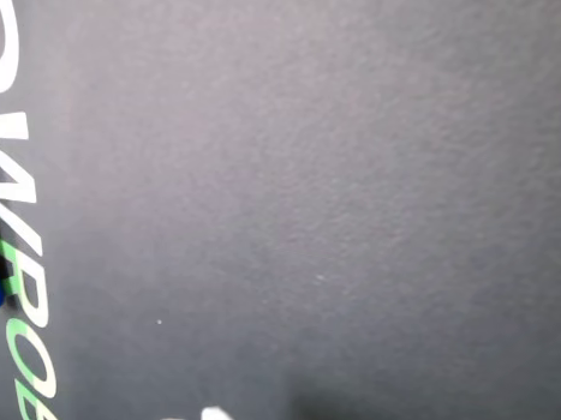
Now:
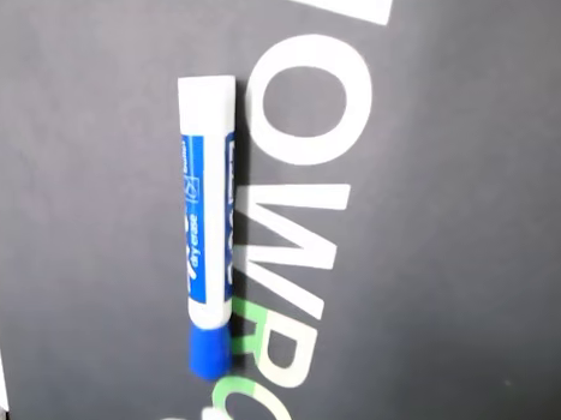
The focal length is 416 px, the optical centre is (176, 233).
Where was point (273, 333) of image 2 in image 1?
[23, 272]
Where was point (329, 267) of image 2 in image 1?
[35, 200]
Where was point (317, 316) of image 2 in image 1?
[40, 252]
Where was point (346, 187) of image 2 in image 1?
[24, 115]
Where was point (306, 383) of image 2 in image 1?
[50, 322]
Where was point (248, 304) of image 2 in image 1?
[3, 243]
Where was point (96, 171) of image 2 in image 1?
out of view
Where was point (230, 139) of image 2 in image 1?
out of view
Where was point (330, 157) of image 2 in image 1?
[9, 84]
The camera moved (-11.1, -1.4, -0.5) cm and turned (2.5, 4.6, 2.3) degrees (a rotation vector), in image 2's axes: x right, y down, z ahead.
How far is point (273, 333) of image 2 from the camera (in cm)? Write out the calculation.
In image 1: (23, 272)
Lens distortion: small
Corrected for the turn = (23, 272) rotated by (-2.5, -4.6, -2.3) degrees = (-15, 299)
Shift in x = -15 - 273 = -288 px
Pixels from centre = -15 - 176 = -191 px
Depth = (focal length · move right - pixels from centre · move ahead) / shift = (416 · (-11.1) - (-191) · (-0.5)) / (-288) = (-4617.6 - 95.5) / (-288) = -4713.1 / (-288) = 16.4 cm
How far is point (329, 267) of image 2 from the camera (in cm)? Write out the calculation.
In image 1: (35, 200)
Lens distortion: small
Corrected for the turn = (35, 200) rotated by (-2.5, -4.6, -2.3) degrees = (-4, 224)
Shift in x = -4 - 329 = -333 px
Pixels from centre = -4 - 176 = -180 px
Depth = (focal length · move right - pixels from centre · move ahead) / shift = (416 · (-11.1) - (-180) · (-0.5)) / (-333) = (-4617.6 - 90) / (-333) = -4707.6 / (-333) = 14.1 cm
